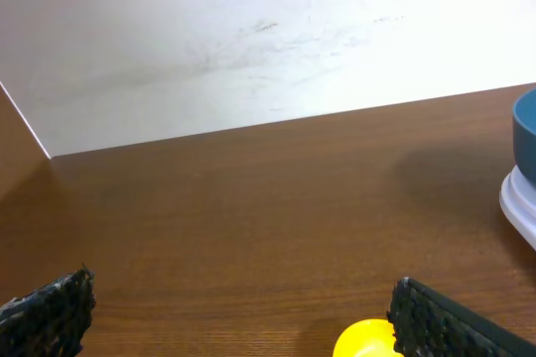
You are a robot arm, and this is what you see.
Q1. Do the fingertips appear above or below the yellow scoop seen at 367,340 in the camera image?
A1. Above.

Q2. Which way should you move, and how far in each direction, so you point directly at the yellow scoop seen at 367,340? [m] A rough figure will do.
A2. Right: 0.08 m; down: 0.12 m.

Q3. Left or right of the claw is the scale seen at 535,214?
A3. Right.

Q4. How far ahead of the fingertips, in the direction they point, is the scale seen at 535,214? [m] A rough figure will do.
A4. Approx. 0.16 m.

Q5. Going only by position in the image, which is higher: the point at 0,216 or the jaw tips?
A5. The point at 0,216.

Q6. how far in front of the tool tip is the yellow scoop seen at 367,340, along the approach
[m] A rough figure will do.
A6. Approx. 0.07 m.

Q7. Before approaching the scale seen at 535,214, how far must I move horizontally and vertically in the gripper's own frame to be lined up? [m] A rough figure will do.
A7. Right: 0.24 m; down: 0.07 m.

